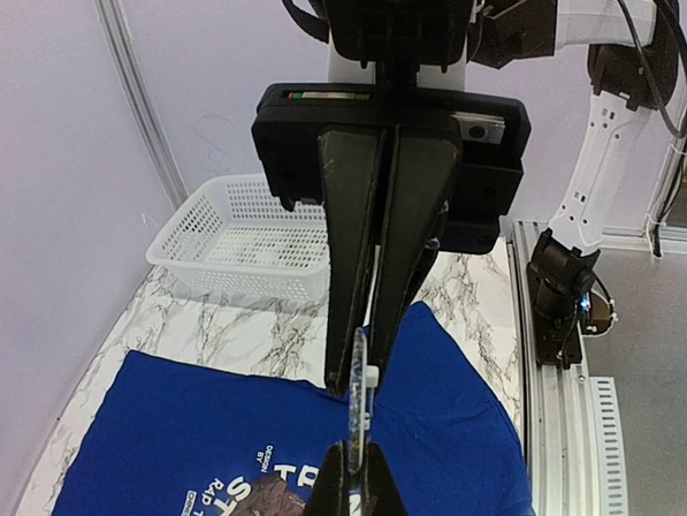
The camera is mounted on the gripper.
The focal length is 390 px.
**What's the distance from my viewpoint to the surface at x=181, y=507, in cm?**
39.3

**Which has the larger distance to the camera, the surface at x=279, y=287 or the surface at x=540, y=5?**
surface at x=279, y=287

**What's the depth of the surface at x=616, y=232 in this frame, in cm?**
62.5

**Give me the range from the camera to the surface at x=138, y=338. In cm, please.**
62.2

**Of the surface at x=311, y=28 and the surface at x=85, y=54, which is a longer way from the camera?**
surface at x=85, y=54

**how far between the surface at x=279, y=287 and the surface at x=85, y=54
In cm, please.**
56.5

